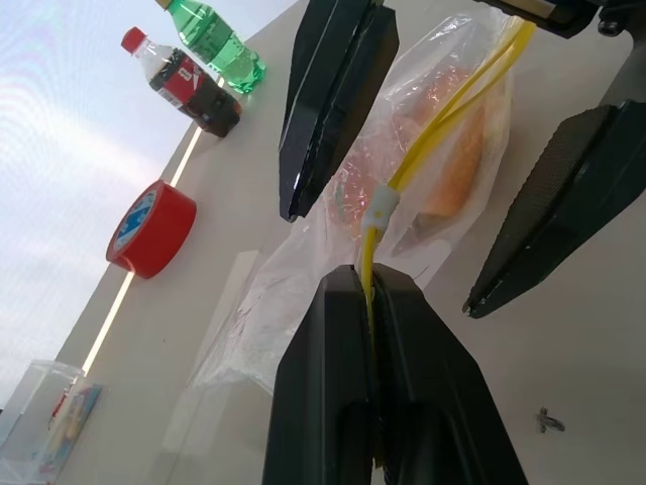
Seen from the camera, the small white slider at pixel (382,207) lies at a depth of 9.7 centimeters.
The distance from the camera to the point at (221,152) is 52.0 centimeters.
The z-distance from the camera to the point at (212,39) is 49.9 centimeters.
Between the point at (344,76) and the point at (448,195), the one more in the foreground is the point at (344,76).
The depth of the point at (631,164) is 7.8 centimeters.
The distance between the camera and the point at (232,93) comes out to 62.6 centimeters.
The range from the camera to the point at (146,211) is 43.9 centimeters.
